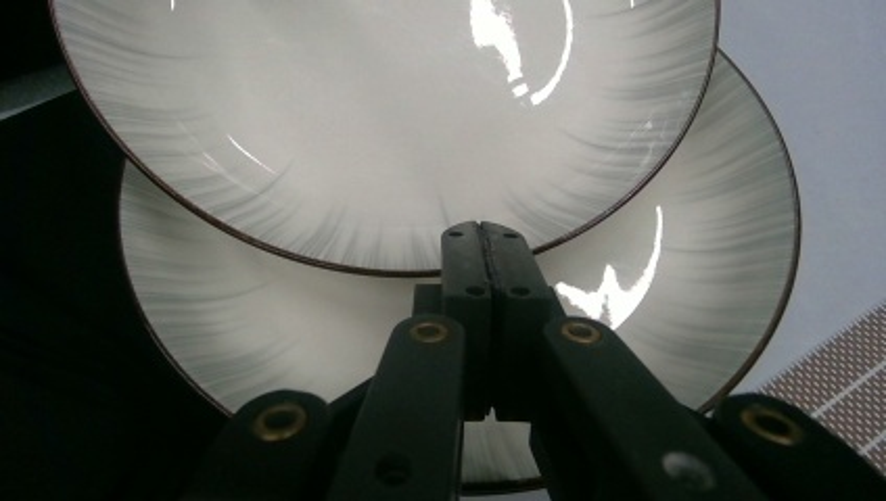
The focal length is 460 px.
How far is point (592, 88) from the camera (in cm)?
15.6
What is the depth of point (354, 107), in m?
0.157
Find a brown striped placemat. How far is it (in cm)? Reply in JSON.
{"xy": [832, 383], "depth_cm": 13.2}
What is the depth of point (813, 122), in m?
0.183
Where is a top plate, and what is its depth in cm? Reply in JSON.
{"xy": [345, 126], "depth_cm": 15.4}
